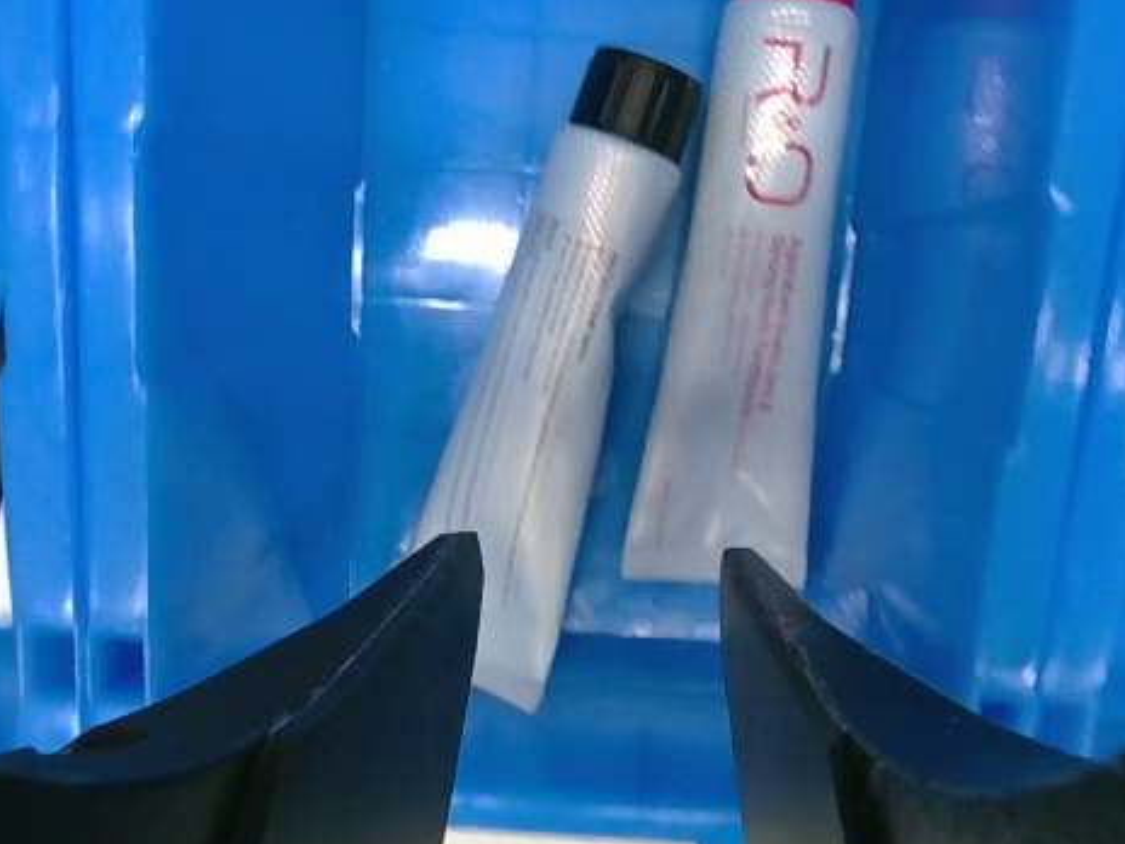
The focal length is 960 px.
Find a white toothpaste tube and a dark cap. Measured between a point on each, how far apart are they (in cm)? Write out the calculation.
White toothpaste tube: at (512, 486), depth ≈ 22.5 cm
Dark cap: at (636, 98), depth ≈ 21.1 cm
Difference across the image ≈ 9.1 cm
Depth difference = 22.5 - 21.1 = 1.4 cm
Straight-line distance = √(difference across the image² + depth difference²) = √(9.1² + 1.4²) = 9.2 cm
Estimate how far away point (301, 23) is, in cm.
20.1
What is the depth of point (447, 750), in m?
0.13
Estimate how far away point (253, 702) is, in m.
0.08
